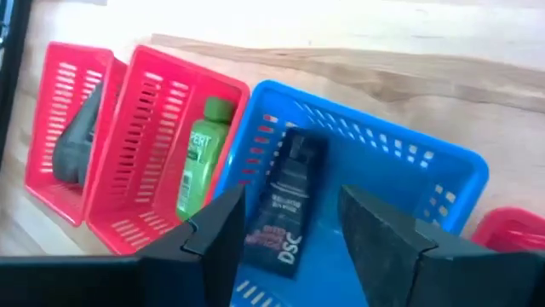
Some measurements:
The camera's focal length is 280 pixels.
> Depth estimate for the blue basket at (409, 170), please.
approximately 0.165 m
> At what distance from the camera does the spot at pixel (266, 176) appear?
approximately 0.188 m
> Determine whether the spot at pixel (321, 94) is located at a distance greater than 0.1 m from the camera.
yep
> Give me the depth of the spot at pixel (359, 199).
approximately 0.088 m
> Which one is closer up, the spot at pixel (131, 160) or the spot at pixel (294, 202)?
the spot at pixel (294, 202)
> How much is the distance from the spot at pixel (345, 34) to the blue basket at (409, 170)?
approximately 0.101 m
